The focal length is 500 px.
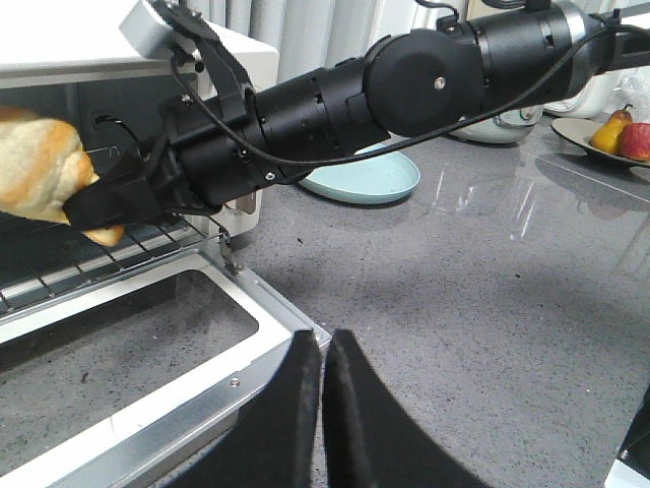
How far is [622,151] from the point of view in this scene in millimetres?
899

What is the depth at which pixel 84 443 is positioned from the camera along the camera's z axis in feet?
0.931

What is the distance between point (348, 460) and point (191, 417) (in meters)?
0.266

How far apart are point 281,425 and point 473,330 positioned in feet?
1.362

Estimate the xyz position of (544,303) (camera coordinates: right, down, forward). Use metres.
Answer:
(0.222, 0.080, 0.509)

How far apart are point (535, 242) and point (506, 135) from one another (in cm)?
33.0

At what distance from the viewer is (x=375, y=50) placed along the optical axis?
0.912 ft

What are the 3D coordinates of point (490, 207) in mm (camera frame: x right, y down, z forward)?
(222, -22, 678)

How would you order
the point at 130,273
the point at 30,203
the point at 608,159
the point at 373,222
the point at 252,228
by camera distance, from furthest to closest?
the point at 608,159, the point at 373,222, the point at 252,228, the point at 130,273, the point at 30,203

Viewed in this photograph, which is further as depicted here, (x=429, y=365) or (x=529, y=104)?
(x=429, y=365)

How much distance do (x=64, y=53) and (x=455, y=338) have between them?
369mm

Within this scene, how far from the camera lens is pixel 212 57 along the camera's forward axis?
290 millimetres

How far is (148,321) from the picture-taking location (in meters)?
0.410

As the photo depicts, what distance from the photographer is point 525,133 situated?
2.943 feet

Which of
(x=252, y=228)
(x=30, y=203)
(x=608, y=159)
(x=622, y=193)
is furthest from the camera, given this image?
(x=608, y=159)

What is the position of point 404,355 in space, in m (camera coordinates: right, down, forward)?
(0.066, 0.110, 0.420)

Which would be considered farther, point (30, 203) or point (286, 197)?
point (286, 197)

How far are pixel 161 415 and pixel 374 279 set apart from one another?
10.11 inches

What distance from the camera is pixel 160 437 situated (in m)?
0.291

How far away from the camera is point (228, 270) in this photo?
42.4cm

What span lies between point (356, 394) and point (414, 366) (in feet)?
1.133

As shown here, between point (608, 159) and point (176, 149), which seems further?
point (608, 159)

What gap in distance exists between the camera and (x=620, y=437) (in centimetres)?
37.5
